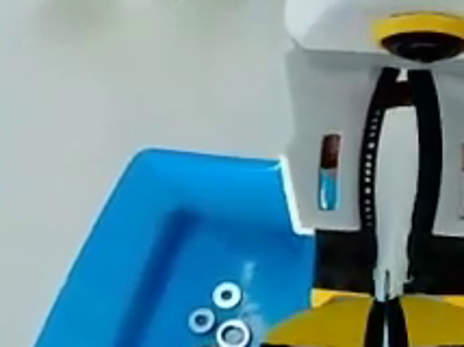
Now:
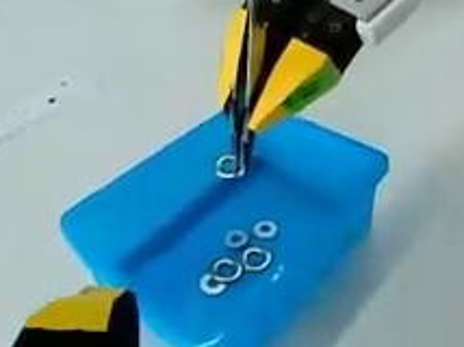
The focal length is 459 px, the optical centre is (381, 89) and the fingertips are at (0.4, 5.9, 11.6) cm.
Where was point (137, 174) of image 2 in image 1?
[72, 289]
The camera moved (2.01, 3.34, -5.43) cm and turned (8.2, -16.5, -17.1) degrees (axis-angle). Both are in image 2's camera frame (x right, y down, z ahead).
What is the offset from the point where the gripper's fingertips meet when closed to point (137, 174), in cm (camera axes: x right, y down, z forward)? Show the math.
Match in image 1: (72, 289)
Lens distortion: too large to triangulate
Depth by eye ≈ 24.3 cm
Right of the camera ≈ -14.6 cm
Down from the camera ≈ 5.1 cm
From the fingertips = (right, down, depth) - fingertips = (-14.6, 5.1, 24.3) - (0.4, 5.9, 11.6) = (-15.0, -0.8, 12.7) cm
Would closing now pinch that exact spot? no
